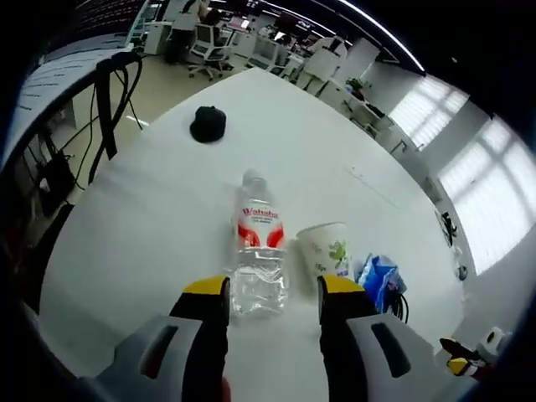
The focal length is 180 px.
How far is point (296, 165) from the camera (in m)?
0.352
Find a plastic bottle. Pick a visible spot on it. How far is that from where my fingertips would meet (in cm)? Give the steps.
Where the fingertips would meet: at (270, 268), depth ≈ 12.4 cm
Plastic bottle: at (260, 288), depth ≈ 15.3 cm
Forward = object depth - fingertip depth = 15.3 - 12.4 = 2.9 cm
Right of the fingertips ≈ -1.1 cm
Down from the fingertips ≈ 3.3 cm
Distance = √(forward² + right² + down²) = √(2.9² + (-1.1)² + 3.3²) = 4.5 cm
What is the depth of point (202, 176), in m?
0.236
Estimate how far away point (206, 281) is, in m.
0.094
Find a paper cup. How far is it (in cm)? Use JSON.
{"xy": [322, 243], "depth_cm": 19.6}
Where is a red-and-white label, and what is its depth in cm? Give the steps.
Pixel: (260, 224)
Opposite edges: (238, 223), (281, 224)
Size in the image = √((281 - 238)² + (224 - 223)²) = 43 px
Real size ≈ 4.4 cm
Depth = focal length · real size / size in the image = 180 · 4.4 / 43 = 18.4 cm
